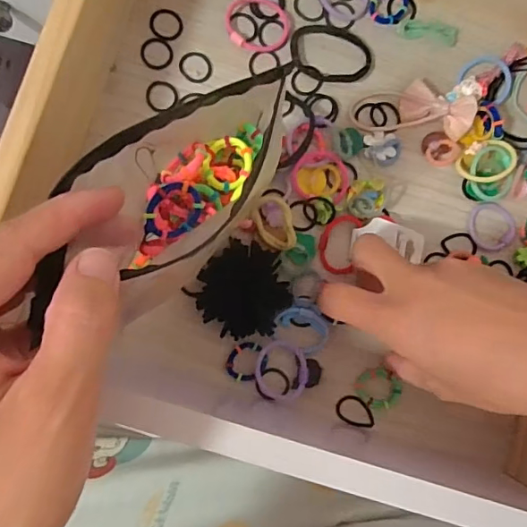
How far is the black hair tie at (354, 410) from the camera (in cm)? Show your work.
Edge pixels: (334, 412), (373, 412)
Physical size: about 2.4 cm
Size in the image = 373 - 334 = 39 px
Focal length: about 500 px
Distance from the camera = focal length * physical size / size in the image = 500 * 2.4 / 39 = 30.8 cm
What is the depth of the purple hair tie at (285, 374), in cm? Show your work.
Edge pixels: (278, 340), (278, 401)
Physical size: about 3.8 cm
Size in the image = 401 - 340 = 61 px
Distance from the camera = focal length * physical size / size in the image = 500 * 3.8 / 61 = 31.1 cm
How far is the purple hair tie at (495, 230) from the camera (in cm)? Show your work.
Edge pixels: (467, 227), (516, 227)
Physical size: about 3.3 cm
Size in the image = 516 - 467 = 49 px
Distance from the camera = focal length * physical size / size in the image = 500 * 3.3 / 49 = 33.7 cm
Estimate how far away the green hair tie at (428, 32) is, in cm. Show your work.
Edge pixels: (398, 28), (458, 39)
Physical size: about 4.1 cm
Size in the image = sqrt((458 - 398)^2 + (39 - 28)^2) = 61 px
Distance from the camera = focal length * physical size / size in the image = 500 * 4.1 / 61 = 33.6 cm
